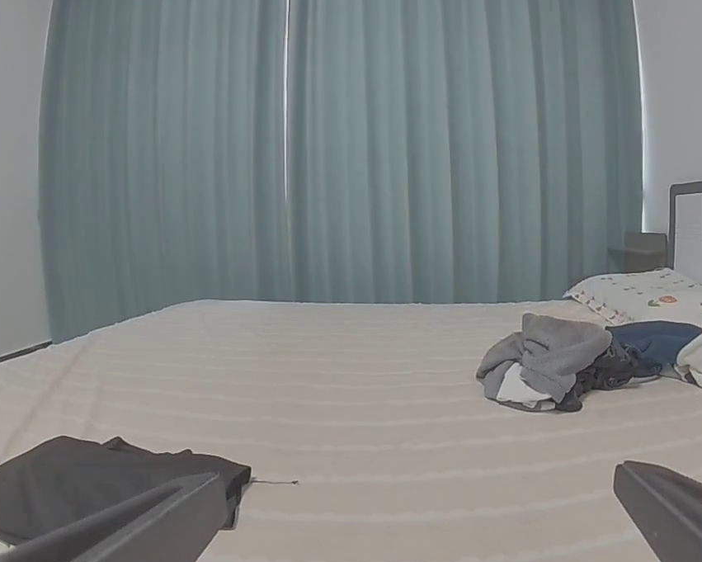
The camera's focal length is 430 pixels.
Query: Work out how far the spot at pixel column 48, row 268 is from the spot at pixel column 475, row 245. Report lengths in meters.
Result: Straight line: 2.465 m.
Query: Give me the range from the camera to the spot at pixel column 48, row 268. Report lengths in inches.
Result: Maybe 92.8 in.
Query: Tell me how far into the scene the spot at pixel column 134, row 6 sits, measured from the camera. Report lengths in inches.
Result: Maybe 80.8 in.
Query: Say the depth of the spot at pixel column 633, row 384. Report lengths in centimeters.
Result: The depth is 69.8 cm.
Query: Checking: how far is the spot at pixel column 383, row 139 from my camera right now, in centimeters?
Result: Its depth is about 188.5 cm.
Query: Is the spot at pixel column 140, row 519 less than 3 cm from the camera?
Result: nope
